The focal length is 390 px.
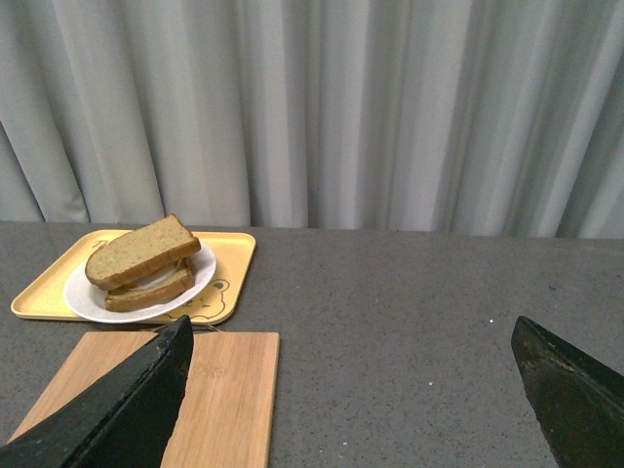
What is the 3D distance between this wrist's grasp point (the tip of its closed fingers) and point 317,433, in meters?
0.320

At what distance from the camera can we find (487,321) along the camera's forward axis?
20.17 inches

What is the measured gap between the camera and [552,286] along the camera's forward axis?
0.580 m

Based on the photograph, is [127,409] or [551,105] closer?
[127,409]

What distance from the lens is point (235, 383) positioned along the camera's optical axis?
0.403m

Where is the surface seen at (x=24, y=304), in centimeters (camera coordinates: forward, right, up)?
(53.7, -40.1, -9.2)

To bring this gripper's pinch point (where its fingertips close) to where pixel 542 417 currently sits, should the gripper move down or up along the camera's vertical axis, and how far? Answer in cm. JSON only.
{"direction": "down", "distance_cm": 1.9}

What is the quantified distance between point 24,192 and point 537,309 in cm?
88.6

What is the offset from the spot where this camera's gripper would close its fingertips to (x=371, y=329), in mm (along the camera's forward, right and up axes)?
(397, 68, -93)

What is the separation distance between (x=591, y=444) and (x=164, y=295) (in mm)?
500

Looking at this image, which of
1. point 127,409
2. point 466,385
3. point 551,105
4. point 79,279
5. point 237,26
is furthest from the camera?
point 551,105

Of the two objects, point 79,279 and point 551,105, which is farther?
point 551,105

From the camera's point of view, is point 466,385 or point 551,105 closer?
point 466,385

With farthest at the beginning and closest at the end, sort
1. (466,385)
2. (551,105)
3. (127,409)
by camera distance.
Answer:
(551,105), (466,385), (127,409)

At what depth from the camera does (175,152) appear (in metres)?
0.667

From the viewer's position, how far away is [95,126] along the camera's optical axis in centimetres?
61.8

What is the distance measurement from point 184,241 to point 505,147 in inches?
21.09

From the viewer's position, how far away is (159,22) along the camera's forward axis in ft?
1.841

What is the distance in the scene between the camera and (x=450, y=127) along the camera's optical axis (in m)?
0.636

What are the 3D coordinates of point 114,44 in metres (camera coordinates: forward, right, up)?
(0.569, -0.293, 0.288)

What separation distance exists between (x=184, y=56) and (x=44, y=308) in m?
0.412

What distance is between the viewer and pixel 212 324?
501 mm

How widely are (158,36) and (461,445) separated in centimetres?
65.4

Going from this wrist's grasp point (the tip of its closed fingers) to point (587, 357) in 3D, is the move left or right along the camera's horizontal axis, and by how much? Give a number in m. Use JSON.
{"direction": "right", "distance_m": 0.051}

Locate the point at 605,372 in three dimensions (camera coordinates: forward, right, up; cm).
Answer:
(7.7, 5.9, -2.7)

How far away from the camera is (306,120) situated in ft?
2.192

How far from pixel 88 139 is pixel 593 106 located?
825 mm
